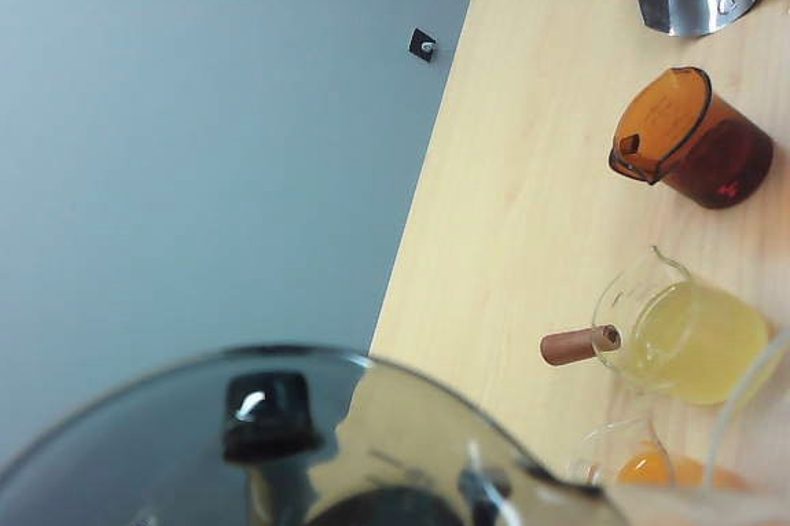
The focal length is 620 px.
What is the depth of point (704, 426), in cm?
31.5
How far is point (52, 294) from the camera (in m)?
1.475
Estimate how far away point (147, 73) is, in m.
1.649
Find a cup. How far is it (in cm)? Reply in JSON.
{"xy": [654, 132], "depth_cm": 36.0}
